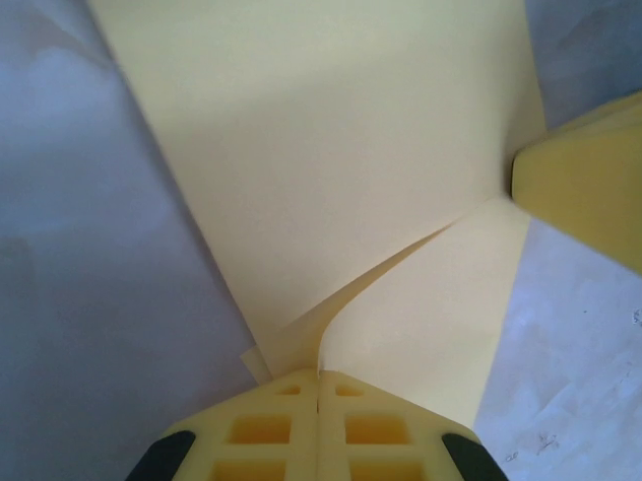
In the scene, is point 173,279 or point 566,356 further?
point 566,356

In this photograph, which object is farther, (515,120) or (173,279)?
(515,120)

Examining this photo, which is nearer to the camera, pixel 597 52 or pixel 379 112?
pixel 379 112

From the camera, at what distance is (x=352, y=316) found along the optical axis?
9.5cm

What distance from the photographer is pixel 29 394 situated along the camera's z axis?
7.2 centimetres

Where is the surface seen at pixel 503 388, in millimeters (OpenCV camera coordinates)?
(55, 44, 119)

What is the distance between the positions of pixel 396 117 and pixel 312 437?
0.07m

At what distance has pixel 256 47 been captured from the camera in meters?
0.08

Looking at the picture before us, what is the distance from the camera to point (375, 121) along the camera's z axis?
0.09 meters

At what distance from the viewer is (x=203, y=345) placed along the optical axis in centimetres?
8.3

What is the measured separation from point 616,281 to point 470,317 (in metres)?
0.06

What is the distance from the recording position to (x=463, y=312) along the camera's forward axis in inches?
4.28

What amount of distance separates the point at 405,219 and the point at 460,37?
0.05 metres

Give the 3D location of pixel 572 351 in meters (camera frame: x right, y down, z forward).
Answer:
(0.082, 0.036, 0.130)

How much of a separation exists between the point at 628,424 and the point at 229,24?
186mm

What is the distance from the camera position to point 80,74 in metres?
0.07

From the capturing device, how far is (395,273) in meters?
0.10

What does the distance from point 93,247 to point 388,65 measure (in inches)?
2.85

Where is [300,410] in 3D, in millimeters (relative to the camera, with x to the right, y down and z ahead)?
(-4, 30, 71)

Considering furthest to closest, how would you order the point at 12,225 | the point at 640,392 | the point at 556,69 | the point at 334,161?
the point at 640,392 → the point at 556,69 → the point at 334,161 → the point at 12,225

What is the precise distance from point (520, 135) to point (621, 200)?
0.03 meters

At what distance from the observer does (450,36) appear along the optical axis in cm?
9.6

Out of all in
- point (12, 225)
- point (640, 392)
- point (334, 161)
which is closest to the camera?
point (12, 225)
